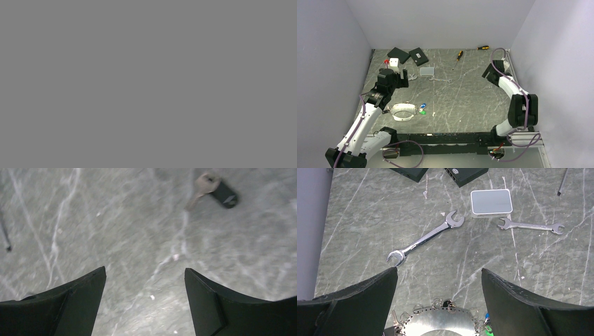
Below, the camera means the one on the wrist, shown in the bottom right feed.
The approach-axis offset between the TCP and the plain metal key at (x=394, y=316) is 2.4 centimetres.
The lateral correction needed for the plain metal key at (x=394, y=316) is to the left.
